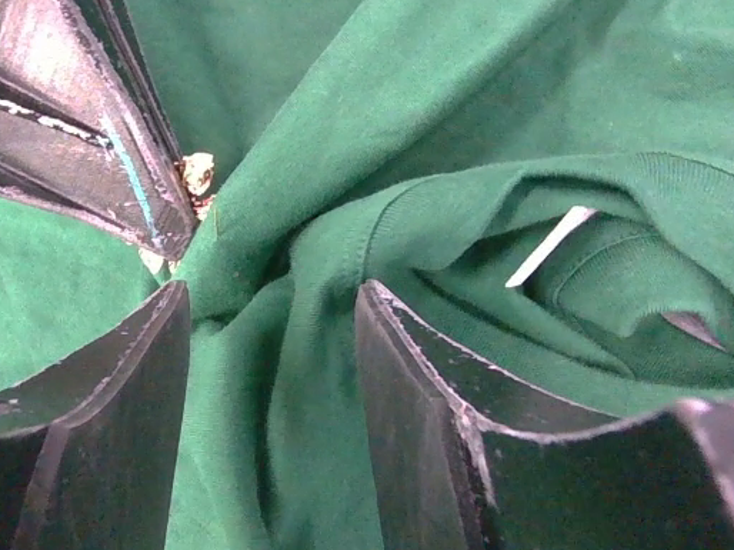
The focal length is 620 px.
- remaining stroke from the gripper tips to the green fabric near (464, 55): 5.9 centimetres
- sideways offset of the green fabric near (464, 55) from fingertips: right 5.2 centimetres
